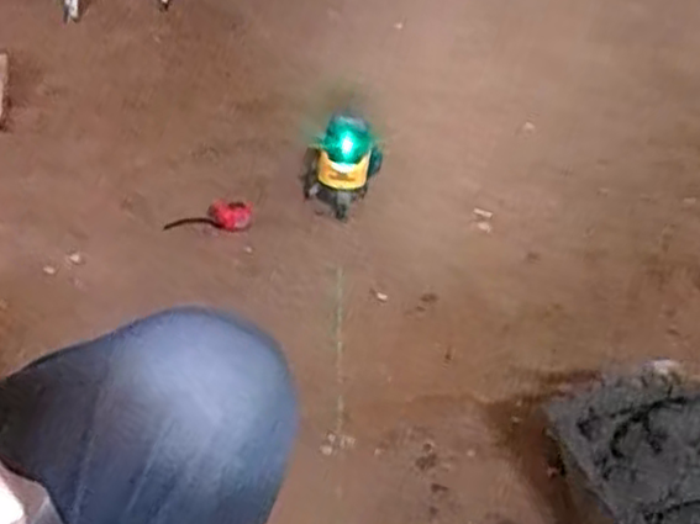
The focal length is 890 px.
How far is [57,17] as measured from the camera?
8.535 feet

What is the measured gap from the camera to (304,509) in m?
1.036

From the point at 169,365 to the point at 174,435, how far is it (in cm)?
3.8

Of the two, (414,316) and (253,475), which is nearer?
(253,475)

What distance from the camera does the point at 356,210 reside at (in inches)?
59.81

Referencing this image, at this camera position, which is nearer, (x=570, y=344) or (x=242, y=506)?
(x=242, y=506)

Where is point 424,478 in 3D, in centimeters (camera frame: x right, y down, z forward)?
(9.3, 27.3, 111.3)

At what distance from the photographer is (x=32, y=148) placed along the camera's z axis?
172.2cm

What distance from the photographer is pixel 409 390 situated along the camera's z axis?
1.256 metres

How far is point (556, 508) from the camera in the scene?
43.76 inches

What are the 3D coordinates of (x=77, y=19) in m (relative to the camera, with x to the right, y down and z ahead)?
(-0.781, -0.696, 2.533)

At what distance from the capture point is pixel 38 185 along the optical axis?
1.634 metres

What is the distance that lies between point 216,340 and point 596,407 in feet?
2.389

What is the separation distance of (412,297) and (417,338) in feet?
0.306

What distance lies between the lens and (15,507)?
30.1cm

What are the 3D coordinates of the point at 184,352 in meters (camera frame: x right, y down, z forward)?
(-0.092, 0.050, 0.487)

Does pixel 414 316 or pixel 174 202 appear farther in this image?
pixel 174 202

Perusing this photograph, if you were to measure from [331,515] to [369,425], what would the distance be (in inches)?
6.98

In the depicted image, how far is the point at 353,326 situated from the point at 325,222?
24.7 centimetres

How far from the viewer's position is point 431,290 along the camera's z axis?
1422mm

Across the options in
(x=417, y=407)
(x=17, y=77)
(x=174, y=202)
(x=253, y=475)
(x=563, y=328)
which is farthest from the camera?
(x=17, y=77)

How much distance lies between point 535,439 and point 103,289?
0.709 m

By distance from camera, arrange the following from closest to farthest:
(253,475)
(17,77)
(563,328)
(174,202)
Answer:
(253,475), (563,328), (174,202), (17,77)
